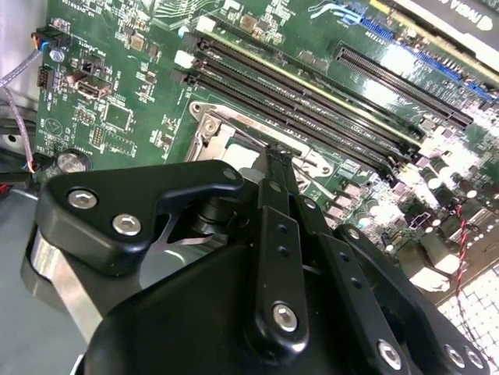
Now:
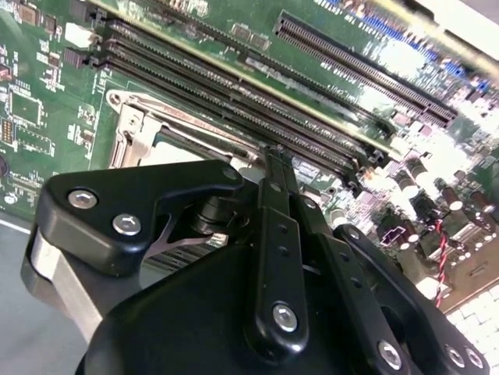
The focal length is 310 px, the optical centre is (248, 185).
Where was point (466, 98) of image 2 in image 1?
[479, 108]
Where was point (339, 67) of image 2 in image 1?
[382, 84]
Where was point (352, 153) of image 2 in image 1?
[388, 152]
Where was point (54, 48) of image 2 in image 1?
[152, 68]
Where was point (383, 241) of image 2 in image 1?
[412, 225]
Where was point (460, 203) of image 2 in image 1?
[475, 192]
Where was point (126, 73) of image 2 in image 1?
[211, 87]
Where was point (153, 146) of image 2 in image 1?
[226, 148]
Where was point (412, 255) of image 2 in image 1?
[435, 237]
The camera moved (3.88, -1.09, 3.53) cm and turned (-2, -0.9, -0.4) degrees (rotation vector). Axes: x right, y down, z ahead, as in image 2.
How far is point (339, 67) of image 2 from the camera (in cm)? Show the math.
Same point in image 1: (382, 84)
Lens distortion: small
With the camera's turn undone = (382, 84) rotated by (2, 0.9, 0.4) degrees = (390, 72)
Shift in x = 390 - 339 = 51 px
Pixels from centre = 390 - 248 = 142 px
Depth = (focal length * move right - pixels from centre * move ahead) / shift = (310 * 3.88 - 142 * 3.53) / 51 = (1202.8 - 501.26) / 51 = 701.54 / 51 = 13.8 cm
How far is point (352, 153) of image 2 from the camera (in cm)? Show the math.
Same point in image 1: (388, 152)
Lens distortion: small
With the camera's turn undone = (388, 152) rotated by (2, 0.9, 0.4) degrees = (395, 142)
Shift in x = 395 - 352 = 43 px
Pixels from centre = 395 - 248 = 147 px
Depth = (focal length * move right - pixels from centre * move ahead) / shift = (310 * 3.88 - 147 * 3.53) / 43 = (1202.8 - 518.91) / 43 = 683.89 / 43 = 15.9 cm
